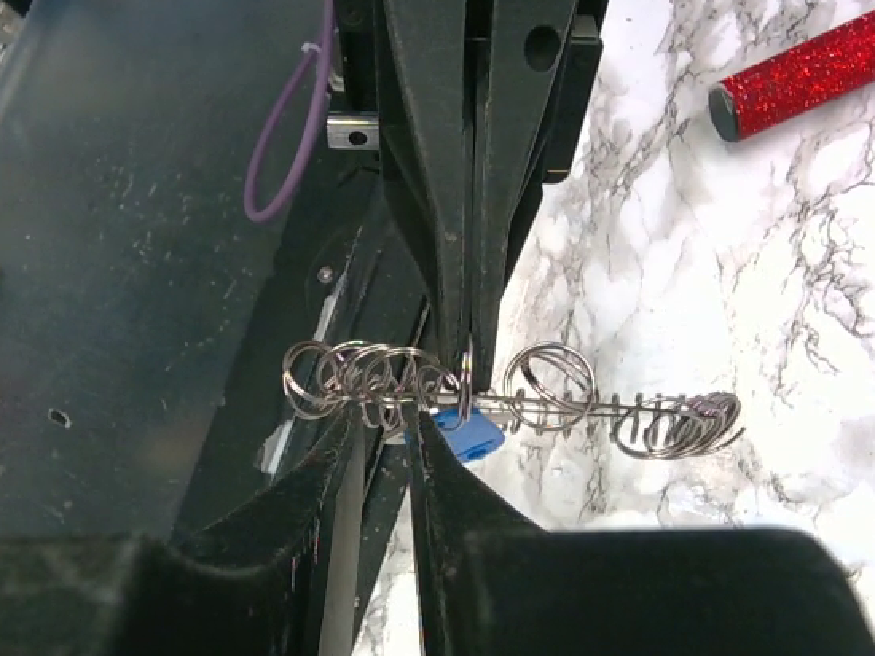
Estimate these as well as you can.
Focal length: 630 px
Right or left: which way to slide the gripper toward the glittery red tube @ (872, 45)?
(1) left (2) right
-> (2) right
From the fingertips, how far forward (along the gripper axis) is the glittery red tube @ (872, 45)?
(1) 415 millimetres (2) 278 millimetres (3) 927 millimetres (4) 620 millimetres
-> (2) 278 millimetres
